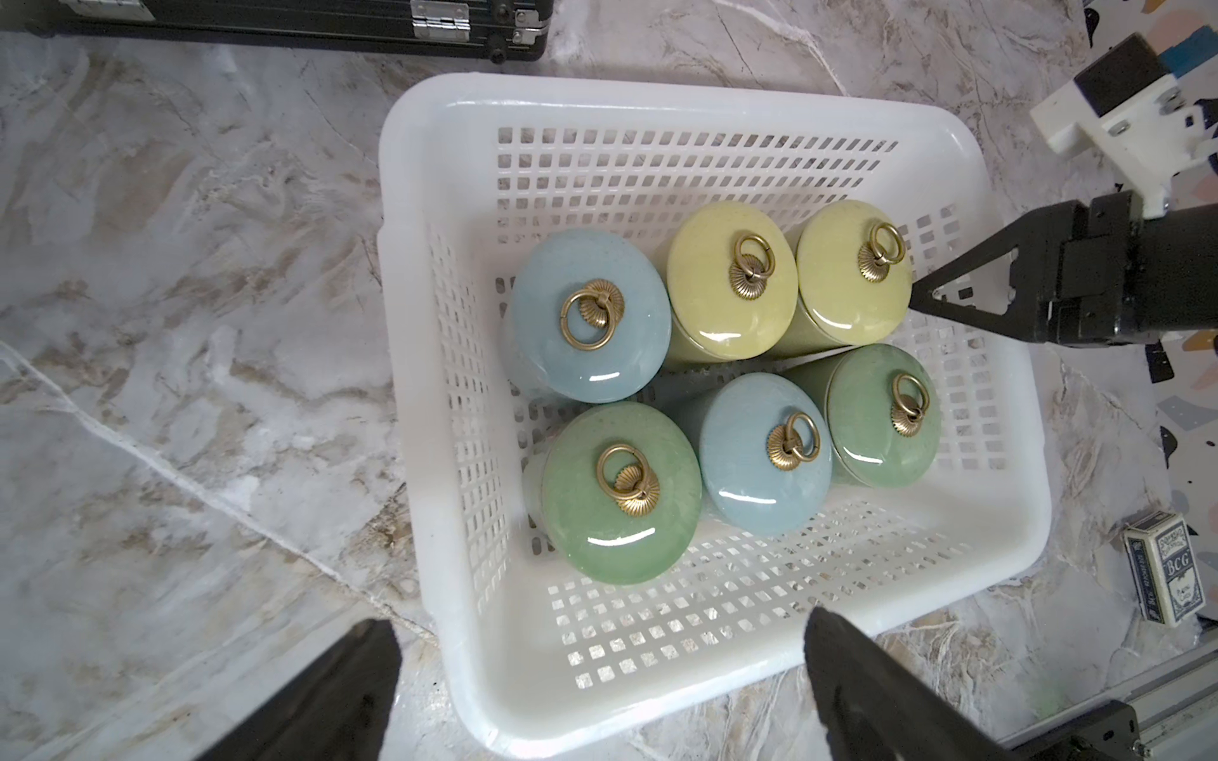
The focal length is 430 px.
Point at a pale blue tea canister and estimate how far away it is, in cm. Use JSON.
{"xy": [585, 331], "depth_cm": 18.7}
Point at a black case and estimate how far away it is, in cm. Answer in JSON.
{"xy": [497, 30], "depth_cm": 26.3}
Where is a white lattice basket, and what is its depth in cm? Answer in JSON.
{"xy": [514, 160], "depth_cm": 20.8}
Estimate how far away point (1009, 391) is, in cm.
25.8
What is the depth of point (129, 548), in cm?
21.7
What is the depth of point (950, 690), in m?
0.354
